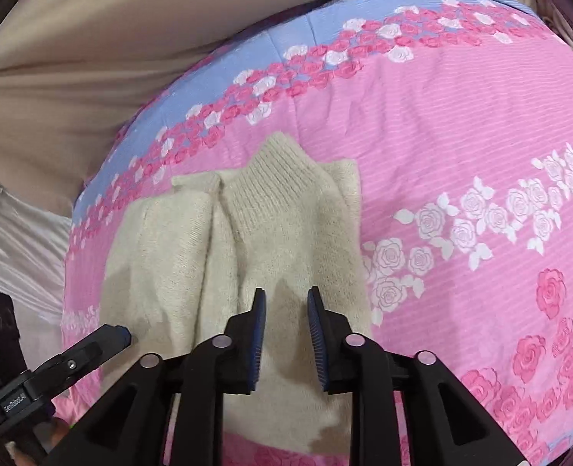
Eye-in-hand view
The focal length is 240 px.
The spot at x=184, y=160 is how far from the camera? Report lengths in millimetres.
315 mm
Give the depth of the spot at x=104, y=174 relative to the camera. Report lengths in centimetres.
51.2 cm
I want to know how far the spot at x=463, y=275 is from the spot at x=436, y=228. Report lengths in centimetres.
3.9 cm
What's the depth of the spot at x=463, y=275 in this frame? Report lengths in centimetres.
12.8 cm
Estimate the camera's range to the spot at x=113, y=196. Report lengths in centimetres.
43.0 cm
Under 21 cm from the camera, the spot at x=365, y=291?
yes
